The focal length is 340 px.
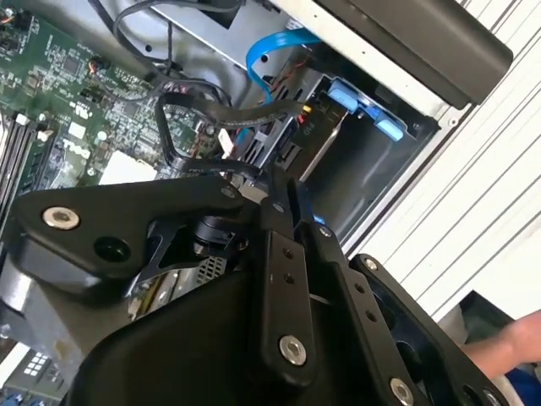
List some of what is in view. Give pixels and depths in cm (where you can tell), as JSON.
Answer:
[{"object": "blue wire", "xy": [264, 51]}, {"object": "disk", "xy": [329, 136], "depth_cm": 19.6}]

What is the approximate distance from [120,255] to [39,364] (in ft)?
1.19

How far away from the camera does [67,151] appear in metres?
0.33

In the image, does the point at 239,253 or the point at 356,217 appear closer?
the point at 239,253

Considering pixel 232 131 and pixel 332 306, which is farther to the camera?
pixel 232 131

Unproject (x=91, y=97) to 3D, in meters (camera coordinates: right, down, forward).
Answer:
(-0.164, -0.096, 0.307)

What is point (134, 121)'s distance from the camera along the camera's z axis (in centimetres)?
31.7

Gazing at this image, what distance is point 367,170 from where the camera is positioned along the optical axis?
23.5cm

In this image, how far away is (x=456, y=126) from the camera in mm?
177

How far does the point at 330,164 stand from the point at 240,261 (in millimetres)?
198

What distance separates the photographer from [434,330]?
0.10 metres

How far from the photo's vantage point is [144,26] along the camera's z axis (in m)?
0.30

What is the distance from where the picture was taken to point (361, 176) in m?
0.24

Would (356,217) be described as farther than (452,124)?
Yes

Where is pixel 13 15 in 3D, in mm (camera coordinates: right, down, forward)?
(-210, -153, 273)

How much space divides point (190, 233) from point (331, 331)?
53 millimetres

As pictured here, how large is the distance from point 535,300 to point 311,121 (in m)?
0.66

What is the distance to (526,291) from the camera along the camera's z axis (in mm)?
588
